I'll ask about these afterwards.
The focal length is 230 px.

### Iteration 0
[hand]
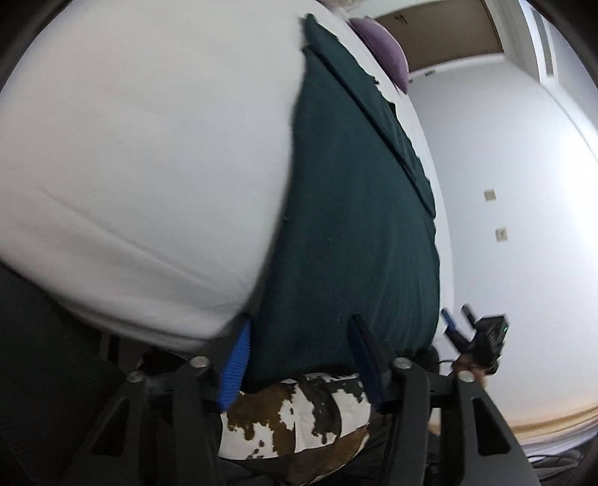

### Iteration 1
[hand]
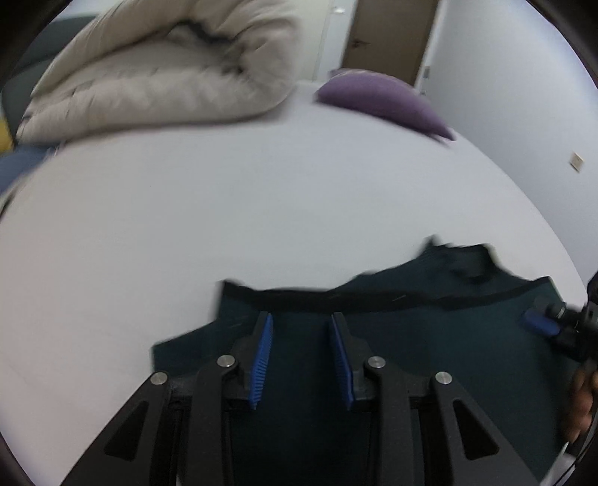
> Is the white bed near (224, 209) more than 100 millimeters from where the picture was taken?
Yep.
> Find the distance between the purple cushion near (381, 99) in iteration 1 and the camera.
489 millimeters.
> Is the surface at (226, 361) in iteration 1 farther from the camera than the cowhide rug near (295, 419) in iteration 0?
Nope.
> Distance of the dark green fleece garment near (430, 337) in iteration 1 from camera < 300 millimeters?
Yep.
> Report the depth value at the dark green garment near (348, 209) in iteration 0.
179 millimeters.
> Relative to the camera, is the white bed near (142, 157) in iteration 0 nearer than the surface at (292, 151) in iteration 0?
Yep.
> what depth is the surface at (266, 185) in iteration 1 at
232 millimeters.
